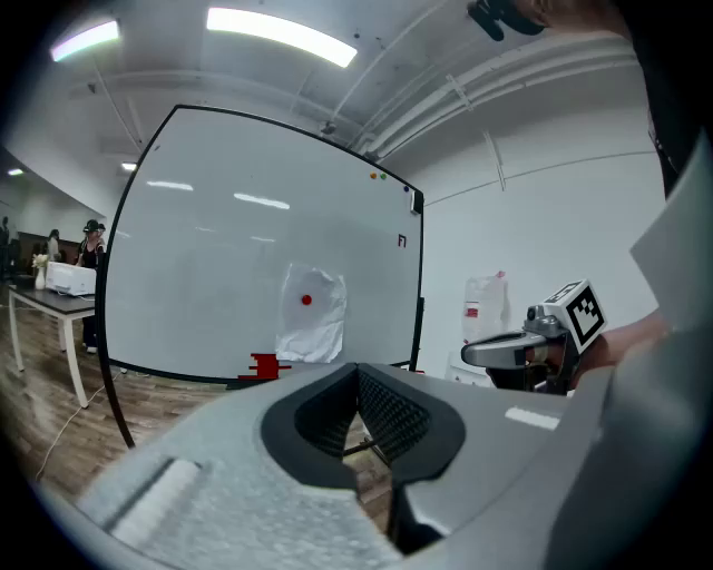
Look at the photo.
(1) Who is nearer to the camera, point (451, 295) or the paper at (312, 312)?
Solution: paper at (312, 312)
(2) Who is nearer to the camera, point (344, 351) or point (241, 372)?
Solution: point (241, 372)
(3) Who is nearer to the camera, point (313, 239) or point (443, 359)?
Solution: point (313, 239)
